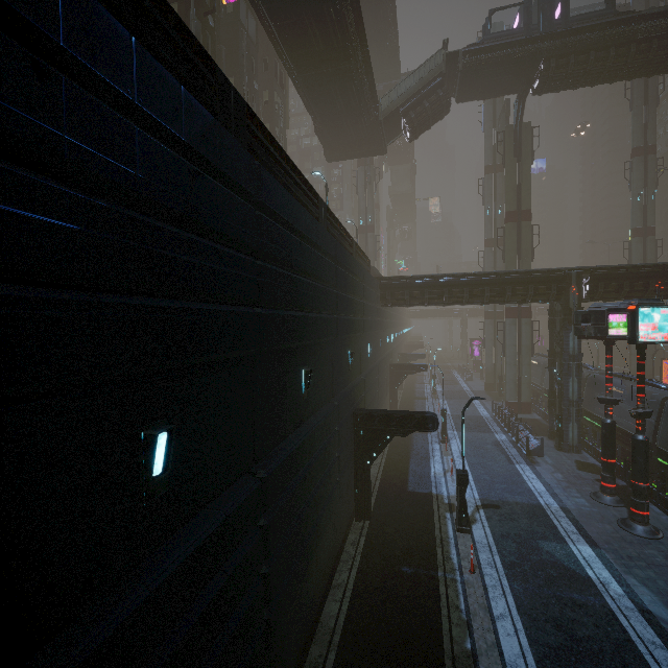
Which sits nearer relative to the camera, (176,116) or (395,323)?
(176,116)

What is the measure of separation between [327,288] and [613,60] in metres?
31.8

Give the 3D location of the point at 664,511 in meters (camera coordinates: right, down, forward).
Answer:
(15.00, 8.08, 15.16)

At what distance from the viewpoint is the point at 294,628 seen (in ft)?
27.6

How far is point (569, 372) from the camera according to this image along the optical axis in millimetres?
22062

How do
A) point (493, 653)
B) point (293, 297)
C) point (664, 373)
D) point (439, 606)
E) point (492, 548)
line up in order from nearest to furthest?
point (293, 297) < point (493, 653) < point (439, 606) < point (492, 548) < point (664, 373)

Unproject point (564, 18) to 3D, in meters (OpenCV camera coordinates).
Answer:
(17.02, -23.35, 24.70)

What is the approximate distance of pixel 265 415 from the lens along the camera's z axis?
6.94 metres

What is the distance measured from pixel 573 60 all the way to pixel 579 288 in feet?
60.0

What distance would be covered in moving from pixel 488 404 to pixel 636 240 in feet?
83.0

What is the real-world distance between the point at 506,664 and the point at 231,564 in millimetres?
8417

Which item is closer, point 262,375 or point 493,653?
point 262,375

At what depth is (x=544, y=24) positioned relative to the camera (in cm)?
2503

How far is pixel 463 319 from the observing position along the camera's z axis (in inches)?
2958

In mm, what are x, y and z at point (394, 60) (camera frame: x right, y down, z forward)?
(7362, -33607, 40969)

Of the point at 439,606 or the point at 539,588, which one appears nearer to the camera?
the point at 439,606

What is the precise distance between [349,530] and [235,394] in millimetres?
11428

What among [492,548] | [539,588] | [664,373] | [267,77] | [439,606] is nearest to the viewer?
[439,606]

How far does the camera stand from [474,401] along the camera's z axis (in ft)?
122

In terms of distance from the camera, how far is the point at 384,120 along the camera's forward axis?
2906 cm

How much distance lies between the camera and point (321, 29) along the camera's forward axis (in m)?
19.7

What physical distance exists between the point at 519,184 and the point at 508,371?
17.5 m

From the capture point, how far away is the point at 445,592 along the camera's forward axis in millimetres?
10898
